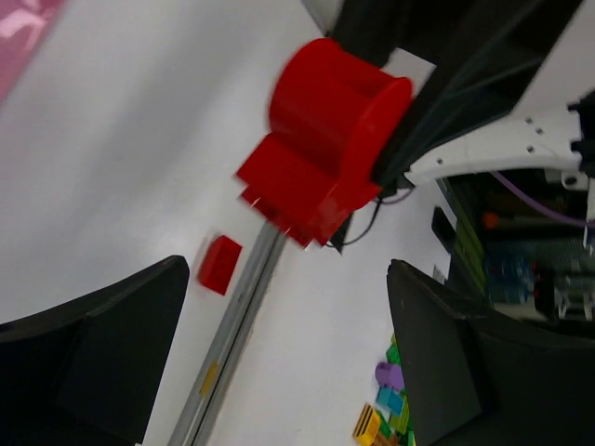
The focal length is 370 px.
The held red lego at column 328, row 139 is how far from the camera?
10.9 centimetres
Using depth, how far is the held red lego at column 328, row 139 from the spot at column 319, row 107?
1.0 centimetres
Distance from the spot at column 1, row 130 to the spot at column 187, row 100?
18.6 centimetres
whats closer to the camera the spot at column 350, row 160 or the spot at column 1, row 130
the spot at column 350, row 160
